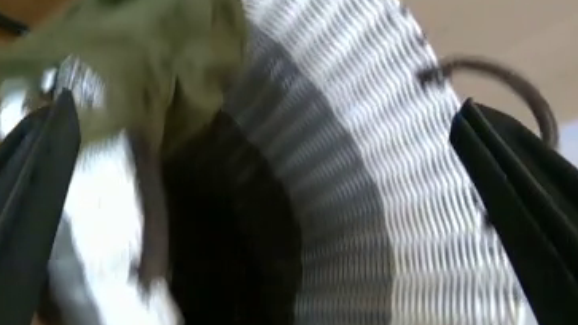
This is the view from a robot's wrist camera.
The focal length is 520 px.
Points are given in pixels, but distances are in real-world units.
pixel (489, 303) / pixel (233, 193) distance - 386 mm
pixel (271, 64) camera range - 586 mm
depth separation pixel (460, 260) to pixel (271, 77) - 110 mm
pixel (253, 238) to pixel (271, 64) straight line - 272 mm
true distance pixel (460, 260) to pixel (247, 206) - 331 mm
pixel (233, 193) z-depth - 744 mm
pixel (247, 206) depth estimate - 743 mm
more distant: pixel (253, 238) or pixel (489, 303) - pixel (253, 238)
